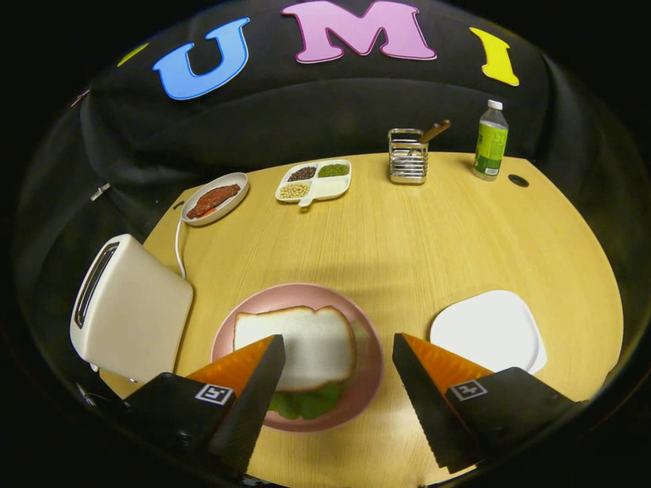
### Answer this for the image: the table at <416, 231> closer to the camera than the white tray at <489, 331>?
No

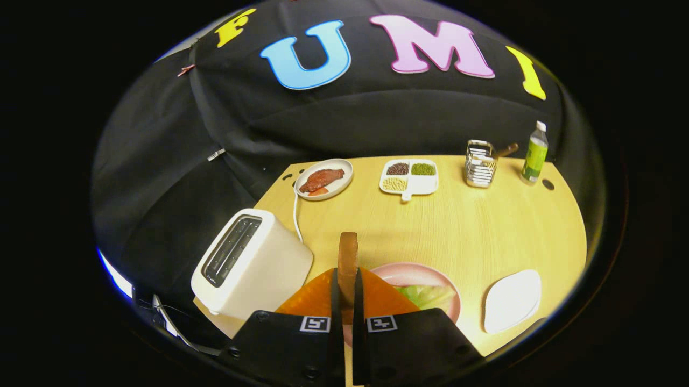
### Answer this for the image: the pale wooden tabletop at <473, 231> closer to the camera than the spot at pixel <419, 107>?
Yes

